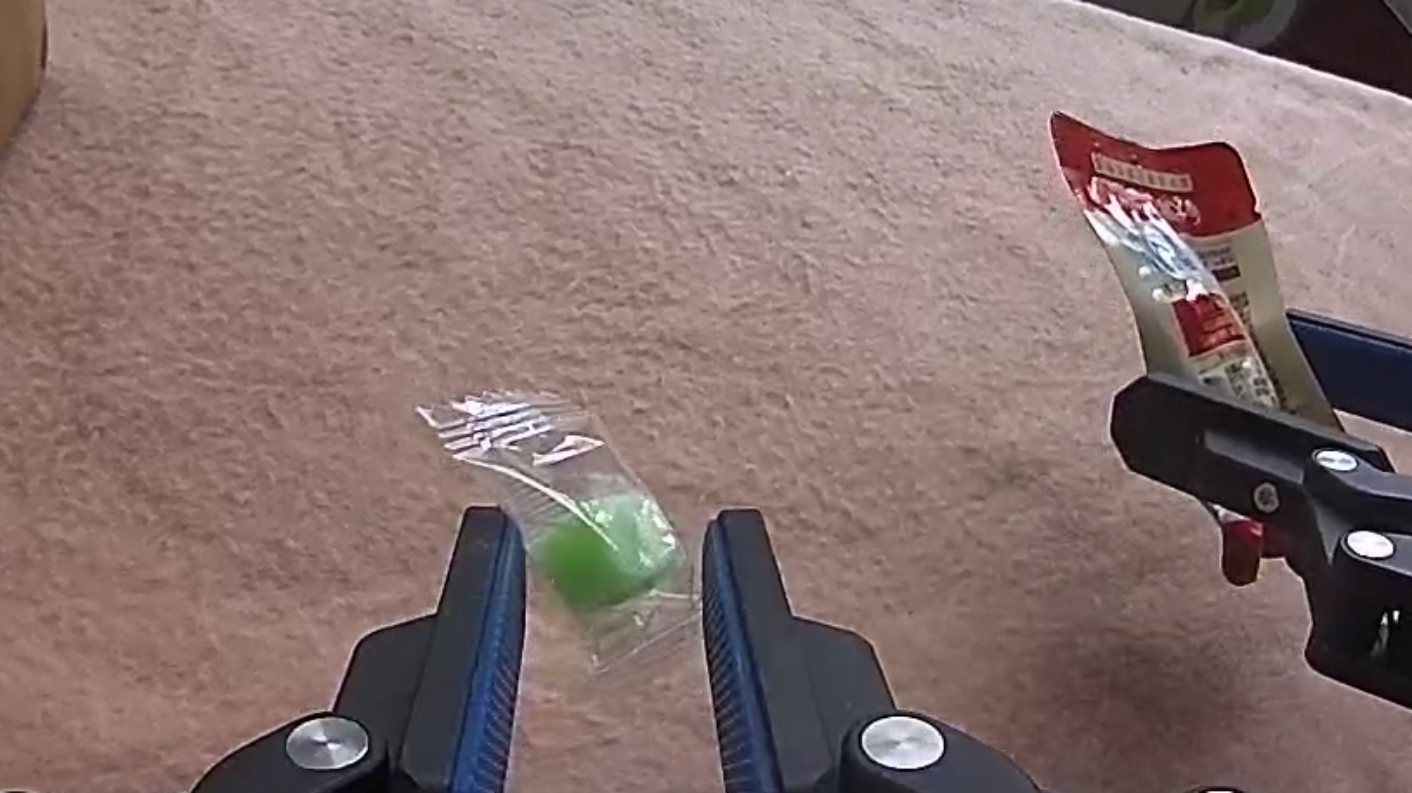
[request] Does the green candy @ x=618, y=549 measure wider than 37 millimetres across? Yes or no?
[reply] no
